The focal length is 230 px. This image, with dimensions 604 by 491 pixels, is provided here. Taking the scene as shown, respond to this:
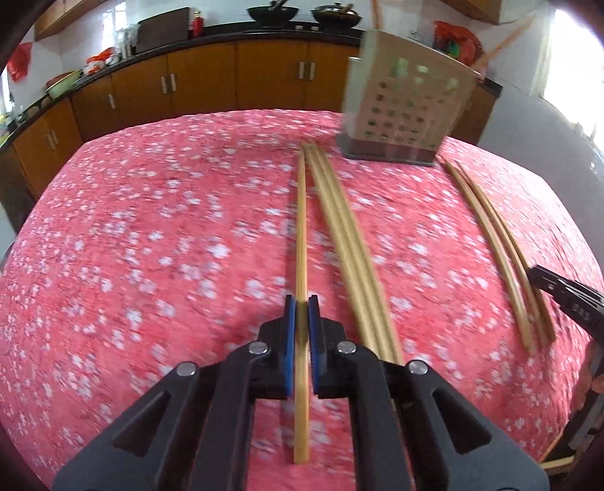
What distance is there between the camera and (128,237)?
0.151 meters

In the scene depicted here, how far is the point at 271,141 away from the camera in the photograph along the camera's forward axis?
24.7 cm

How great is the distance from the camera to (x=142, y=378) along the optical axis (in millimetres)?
93

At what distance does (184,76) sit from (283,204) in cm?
128.8

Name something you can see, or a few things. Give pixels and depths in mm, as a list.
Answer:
- holder (404, 113): 195 mm

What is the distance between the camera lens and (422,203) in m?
0.205

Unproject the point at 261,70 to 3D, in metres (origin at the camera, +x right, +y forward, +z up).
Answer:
(-0.215, 0.966, 0.942)

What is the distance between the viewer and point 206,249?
5.97 inches

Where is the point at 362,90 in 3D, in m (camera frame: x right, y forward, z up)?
(0.058, 0.178, 0.147)

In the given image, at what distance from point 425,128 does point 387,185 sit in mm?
91

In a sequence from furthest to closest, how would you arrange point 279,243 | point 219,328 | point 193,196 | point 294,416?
point 193,196 > point 279,243 > point 219,328 > point 294,416

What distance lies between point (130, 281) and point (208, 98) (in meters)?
1.310

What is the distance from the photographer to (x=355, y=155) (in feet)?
0.775

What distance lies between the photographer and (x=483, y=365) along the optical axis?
10.9cm

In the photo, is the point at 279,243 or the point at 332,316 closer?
the point at 332,316

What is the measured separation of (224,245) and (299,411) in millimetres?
115

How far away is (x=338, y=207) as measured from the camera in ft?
0.597

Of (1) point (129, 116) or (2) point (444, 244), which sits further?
(1) point (129, 116)
